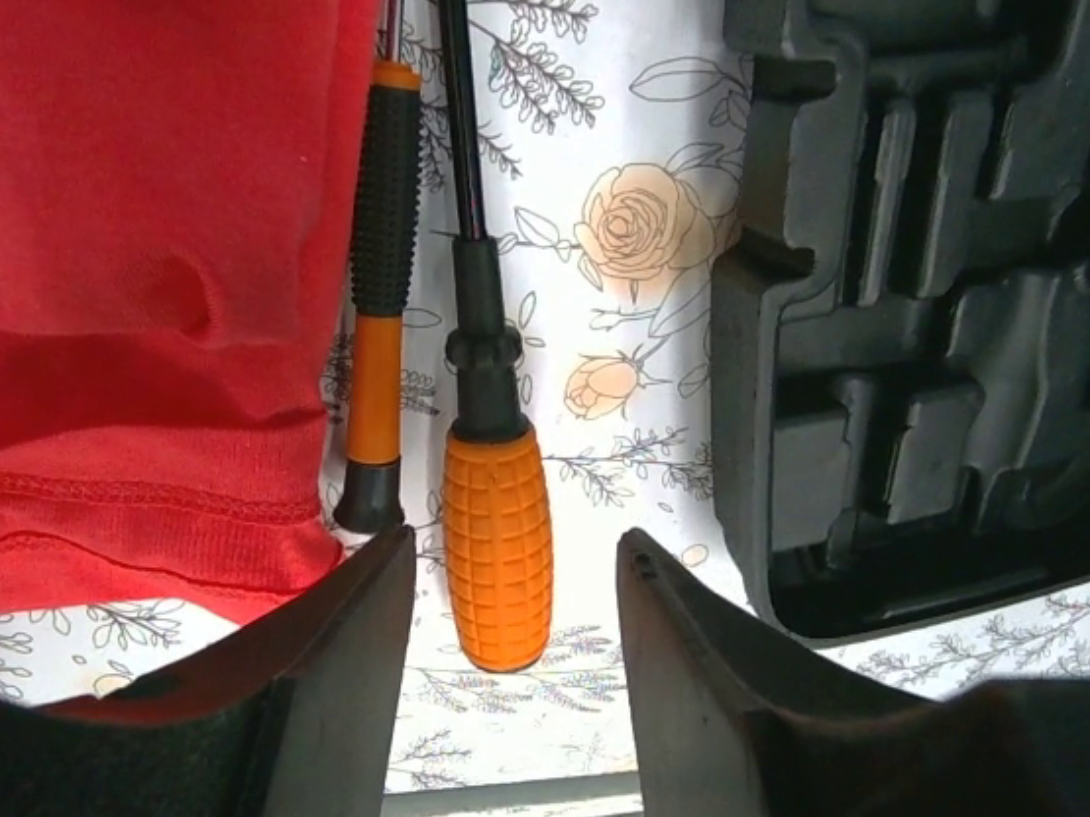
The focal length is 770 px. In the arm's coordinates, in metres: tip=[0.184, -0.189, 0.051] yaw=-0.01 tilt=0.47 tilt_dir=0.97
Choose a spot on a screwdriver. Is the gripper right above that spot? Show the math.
Screwdriver: pixel (383, 215)
Where the gripper would land: (487, 490)
Gap right in the picture ≈ -0.017 m
Gap up in the picture ≈ 0.057 m
Picture right, in the arm's axes = (cos(yaw), sin(yaw)) = (cos(-0.01), sin(-0.01)) = (1.000, -0.010)
Picture up, in the arm's axes = (-sin(yaw), cos(yaw)) = (0.010, 1.000)
Move = gap right × picture right + gap up × picture up = -0.017 × (1.000, -0.010) + 0.057 × (0.010, 1.000) = (-0.016, 0.057) m
Target = tip + move = (0.184, -0.189) + (-0.016, 0.057) = (0.168, -0.132) m
Distance to move = √((-0.016)² + 0.057²) = 0.059 m
Lined up (within 0.02 m)? 0.059 ≥ 0.02, so no
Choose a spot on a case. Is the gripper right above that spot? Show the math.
Case: pixel (929, 319)
Where the gripper would land: (487, 490)
Gap right in the picture ≈ 0.117 m
Gap up in the picture ≈ 0.026 m
Picture right, in the arm's axes = (cos(yaw), sin(yaw)) = (cos(-0.01), sin(-0.01)) = (1.000, -0.010)
Picture up, in the arm's axes = (-sin(yaw), cos(yaw)) = (0.010, 1.000)
Move = gap right × picture right + gap up × picture up = 0.117 × (1.000, -0.010) + 0.026 × (0.010, 1.000) = (0.117, 0.025) m
Target = tip + move = (0.184, -0.189) + (0.117, 0.025) = (0.301, -0.164) m
Distance to move = √(0.117² + 0.025²) = 0.120 m
Lined up (within 0.02 m)? 0.120 ≥ 0.02, so no
